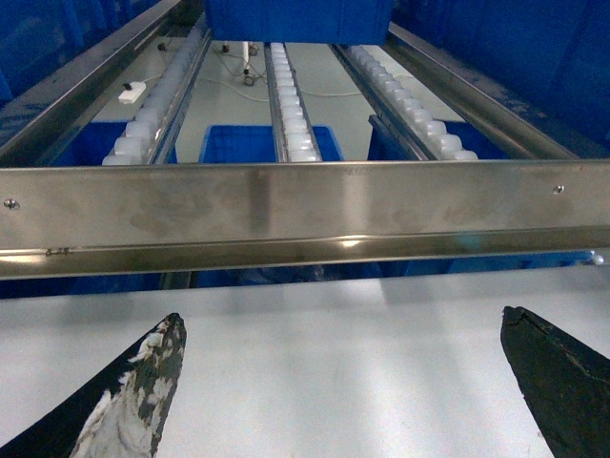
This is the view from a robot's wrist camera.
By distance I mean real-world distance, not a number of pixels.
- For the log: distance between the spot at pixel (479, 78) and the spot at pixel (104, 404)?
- about 21.3 in
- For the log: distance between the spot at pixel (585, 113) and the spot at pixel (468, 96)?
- about 5.1 in
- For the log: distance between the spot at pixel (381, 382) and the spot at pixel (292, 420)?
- about 3.4 in
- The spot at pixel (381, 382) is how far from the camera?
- about 13.5 in
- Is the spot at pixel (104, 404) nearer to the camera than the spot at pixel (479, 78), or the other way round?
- the spot at pixel (104, 404)
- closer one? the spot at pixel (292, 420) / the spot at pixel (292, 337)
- the spot at pixel (292, 420)
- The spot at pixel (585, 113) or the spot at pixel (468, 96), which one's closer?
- the spot at pixel (585, 113)
